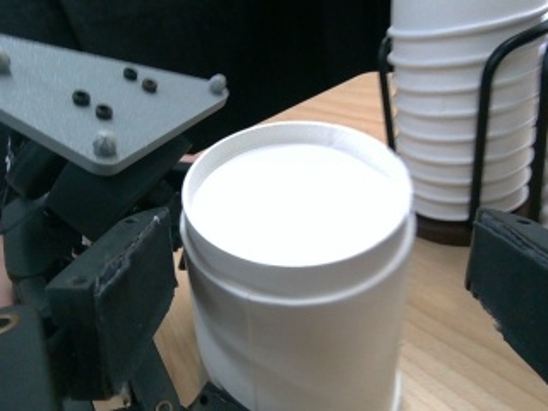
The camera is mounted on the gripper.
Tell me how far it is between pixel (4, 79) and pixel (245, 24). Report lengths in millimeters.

1216 mm

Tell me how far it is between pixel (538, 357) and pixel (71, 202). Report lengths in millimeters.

126 mm

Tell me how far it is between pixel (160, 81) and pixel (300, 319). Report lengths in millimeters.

87 mm

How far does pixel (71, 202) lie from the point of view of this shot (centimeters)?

11.5 cm

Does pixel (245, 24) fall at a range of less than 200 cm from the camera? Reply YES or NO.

YES

